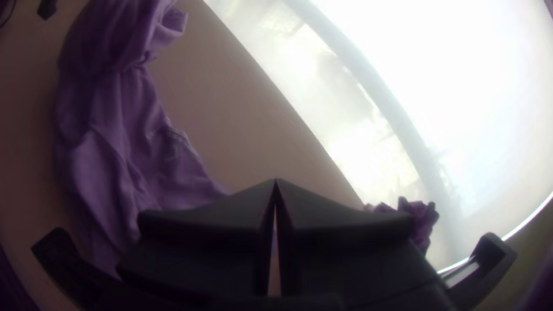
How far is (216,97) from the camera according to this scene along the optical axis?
12.44 inches

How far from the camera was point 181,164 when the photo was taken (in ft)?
0.682

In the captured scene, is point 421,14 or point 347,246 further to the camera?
point 421,14

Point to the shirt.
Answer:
(124, 156)

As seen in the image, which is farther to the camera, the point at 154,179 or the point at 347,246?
the point at 154,179

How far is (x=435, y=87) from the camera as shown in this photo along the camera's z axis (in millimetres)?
395

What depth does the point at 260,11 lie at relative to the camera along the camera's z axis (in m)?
0.595

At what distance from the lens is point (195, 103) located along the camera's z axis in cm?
28.0

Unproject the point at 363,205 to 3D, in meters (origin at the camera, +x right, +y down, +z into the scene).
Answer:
(0.213, 0.180, 0.430)

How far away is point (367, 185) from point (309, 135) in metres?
0.287

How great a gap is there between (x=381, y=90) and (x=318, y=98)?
0.621 feet

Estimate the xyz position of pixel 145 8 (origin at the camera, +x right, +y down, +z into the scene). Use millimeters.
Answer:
(-114, -107, 118)

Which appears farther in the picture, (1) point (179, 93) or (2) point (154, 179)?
(1) point (179, 93)

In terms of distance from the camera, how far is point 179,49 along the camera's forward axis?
316 mm

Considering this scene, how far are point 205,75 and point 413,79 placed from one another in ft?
1.662

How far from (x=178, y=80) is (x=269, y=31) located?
42.8 centimetres

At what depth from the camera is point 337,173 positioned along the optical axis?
1.401ft

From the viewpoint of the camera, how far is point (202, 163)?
0.235 m
